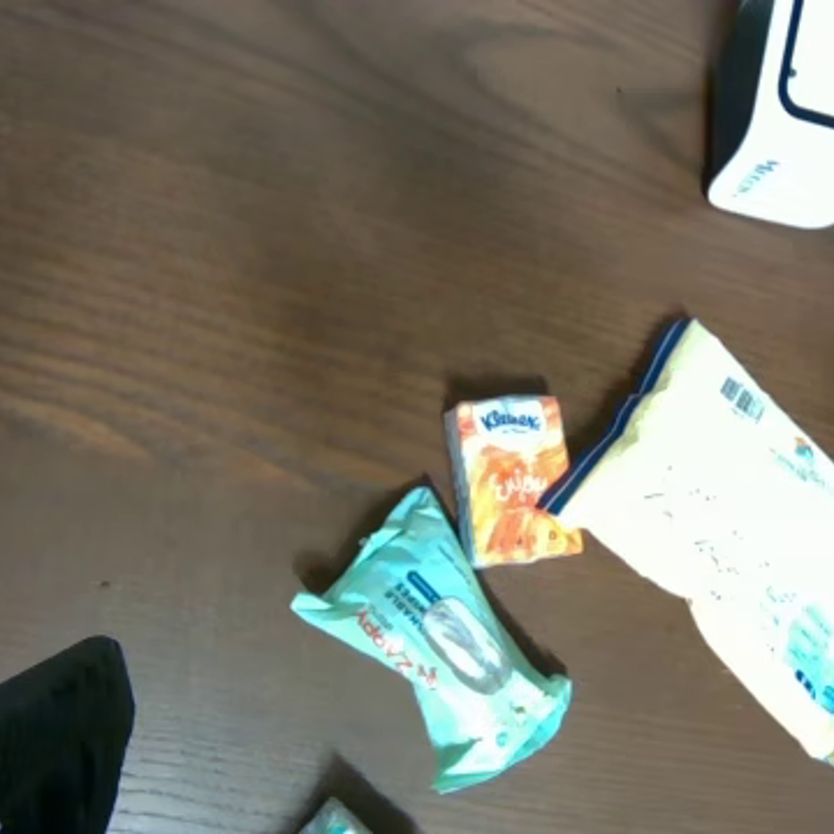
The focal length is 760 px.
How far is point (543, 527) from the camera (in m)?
0.337
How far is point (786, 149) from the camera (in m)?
0.385
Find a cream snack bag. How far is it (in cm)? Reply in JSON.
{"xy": [705, 489], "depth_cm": 36.2}
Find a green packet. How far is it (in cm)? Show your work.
Pixel: (401, 605)
Edges: (361, 549), (528, 757)
Size in the image = √((528 − 361)² + (757 − 549)²) = 267 px
True size ≈ 11.1 cm
Distance from the camera = focal length × true size ÷ size in the image = 760 × 11.1 ÷ 267 = 31.6 cm
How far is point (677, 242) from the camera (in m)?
0.422
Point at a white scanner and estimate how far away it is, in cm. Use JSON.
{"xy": [814, 70], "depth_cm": 38.2}
